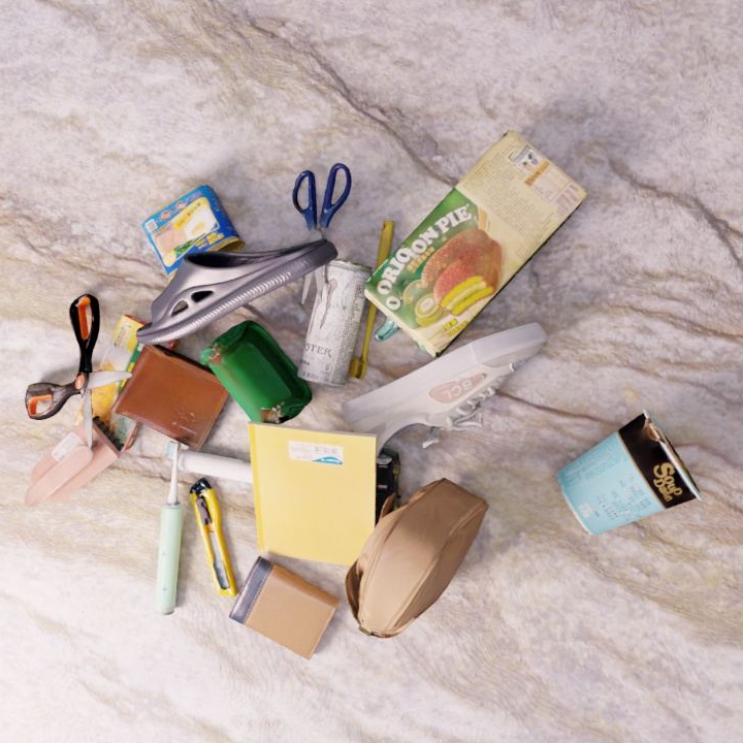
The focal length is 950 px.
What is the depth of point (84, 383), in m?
1.15
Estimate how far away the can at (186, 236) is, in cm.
115.0
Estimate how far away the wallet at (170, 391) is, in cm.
115.9
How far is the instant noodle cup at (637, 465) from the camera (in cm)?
102.2
